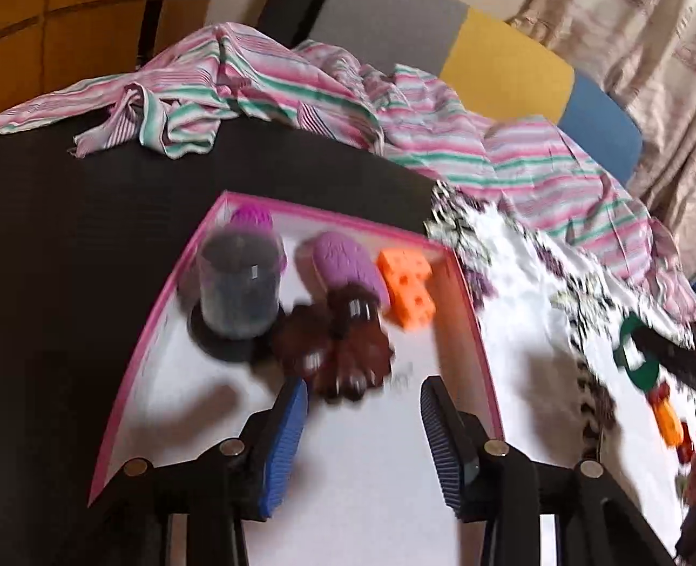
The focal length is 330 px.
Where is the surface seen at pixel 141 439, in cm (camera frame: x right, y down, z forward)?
(-10.2, 7.5, 12.6)

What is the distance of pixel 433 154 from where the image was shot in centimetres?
55.2

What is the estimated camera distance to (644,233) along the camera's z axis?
0.533 meters

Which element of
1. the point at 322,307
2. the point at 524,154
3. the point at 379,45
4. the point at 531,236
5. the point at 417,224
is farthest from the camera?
the point at 379,45

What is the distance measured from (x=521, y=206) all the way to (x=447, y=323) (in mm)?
519

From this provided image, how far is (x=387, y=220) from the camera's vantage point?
31.3 centimetres

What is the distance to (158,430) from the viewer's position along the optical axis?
0.133 meters

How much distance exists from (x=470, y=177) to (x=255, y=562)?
623 mm

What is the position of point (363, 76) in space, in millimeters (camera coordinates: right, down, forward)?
(32, -516, 714)

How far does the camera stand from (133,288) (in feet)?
0.606

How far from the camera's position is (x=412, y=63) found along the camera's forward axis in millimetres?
737

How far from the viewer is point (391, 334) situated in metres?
0.218

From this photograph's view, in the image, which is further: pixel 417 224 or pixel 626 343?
pixel 417 224

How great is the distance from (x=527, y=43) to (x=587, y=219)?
0.558 meters

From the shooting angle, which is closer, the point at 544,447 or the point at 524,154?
the point at 544,447

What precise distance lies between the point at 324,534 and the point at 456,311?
168 mm

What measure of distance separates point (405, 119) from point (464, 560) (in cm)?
64.1

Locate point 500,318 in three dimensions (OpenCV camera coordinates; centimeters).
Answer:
(13.1, 3.0, 26.4)

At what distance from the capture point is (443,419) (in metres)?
0.088

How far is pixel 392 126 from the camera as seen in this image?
558 millimetres

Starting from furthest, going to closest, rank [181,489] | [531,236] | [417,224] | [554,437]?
[531,236], [417,224], [554,437], [181,489]

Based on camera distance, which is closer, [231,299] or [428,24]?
[231,299]

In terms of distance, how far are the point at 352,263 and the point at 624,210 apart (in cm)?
70.8
